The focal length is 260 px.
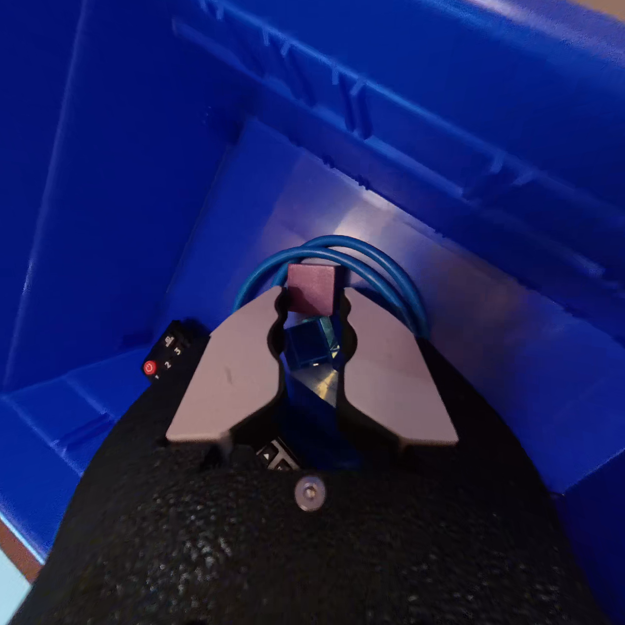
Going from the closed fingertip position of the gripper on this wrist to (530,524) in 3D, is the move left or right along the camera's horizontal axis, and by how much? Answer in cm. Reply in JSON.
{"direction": "right", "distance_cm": 4.1}

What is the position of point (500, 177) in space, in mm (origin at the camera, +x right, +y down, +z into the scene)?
(48, -34, 67)

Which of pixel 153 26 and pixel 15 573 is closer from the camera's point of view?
pixel 153 26

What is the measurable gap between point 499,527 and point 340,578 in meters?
0.029

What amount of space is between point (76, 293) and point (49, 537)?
0.111m

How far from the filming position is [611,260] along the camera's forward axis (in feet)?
0.231

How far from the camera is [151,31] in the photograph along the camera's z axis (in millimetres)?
100

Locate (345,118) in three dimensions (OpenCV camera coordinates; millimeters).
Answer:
(11, -63, 85)

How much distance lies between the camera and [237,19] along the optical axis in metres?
0.074

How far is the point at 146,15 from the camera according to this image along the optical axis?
0.095m

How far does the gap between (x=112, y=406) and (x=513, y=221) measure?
0.223 m

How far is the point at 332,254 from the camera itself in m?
0.138

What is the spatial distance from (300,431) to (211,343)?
11.0 cm

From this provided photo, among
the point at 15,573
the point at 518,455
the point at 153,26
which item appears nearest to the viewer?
the point at 518,455

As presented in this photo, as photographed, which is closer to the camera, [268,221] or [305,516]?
[305,516]

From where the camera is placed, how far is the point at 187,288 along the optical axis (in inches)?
7.28

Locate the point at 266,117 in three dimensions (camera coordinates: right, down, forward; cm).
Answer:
(-2.4, -10.1, 13.5)

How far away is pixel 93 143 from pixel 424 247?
0.154 meters

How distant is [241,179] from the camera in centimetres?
15.9

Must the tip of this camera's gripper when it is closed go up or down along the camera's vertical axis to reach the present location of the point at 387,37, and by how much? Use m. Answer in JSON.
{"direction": "up", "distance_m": 0.043}

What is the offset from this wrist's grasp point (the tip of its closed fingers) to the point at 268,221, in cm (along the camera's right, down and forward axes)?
(-2.6, -4.4, 1.6)

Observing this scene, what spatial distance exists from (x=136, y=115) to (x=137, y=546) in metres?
0.149

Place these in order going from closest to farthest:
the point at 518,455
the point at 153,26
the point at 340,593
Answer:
1. the point at 340,593
2. the point at 518,455
3. the point at 153,26

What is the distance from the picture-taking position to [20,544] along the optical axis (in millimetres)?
244

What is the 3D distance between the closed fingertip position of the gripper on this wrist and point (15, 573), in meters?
0.392

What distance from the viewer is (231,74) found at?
0.362 ft
